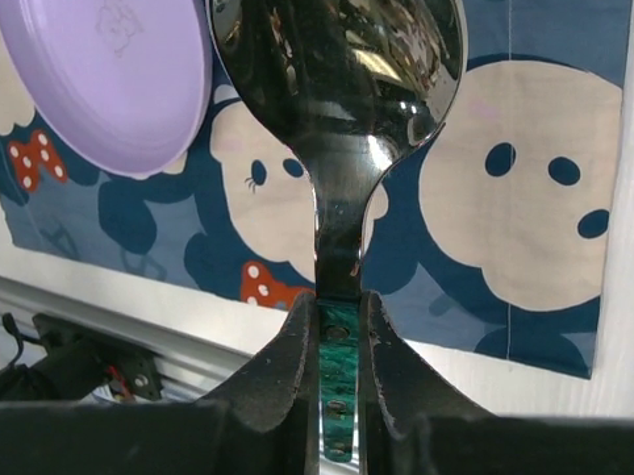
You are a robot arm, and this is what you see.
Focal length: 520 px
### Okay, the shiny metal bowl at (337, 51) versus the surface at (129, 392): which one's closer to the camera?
the shiny metal bowl at (337, 51)

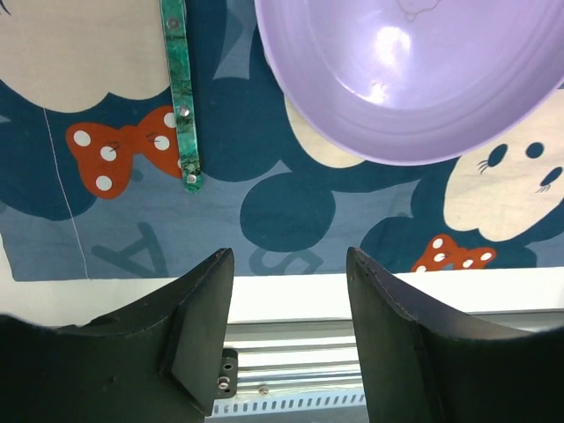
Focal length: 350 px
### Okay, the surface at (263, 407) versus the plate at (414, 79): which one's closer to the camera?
the plate at (414, 79)

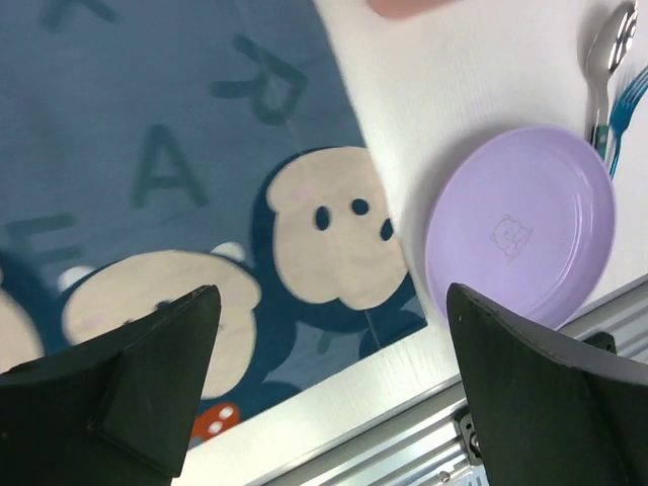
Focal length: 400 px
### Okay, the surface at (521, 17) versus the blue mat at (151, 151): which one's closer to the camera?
the blue mat at (151, 151)

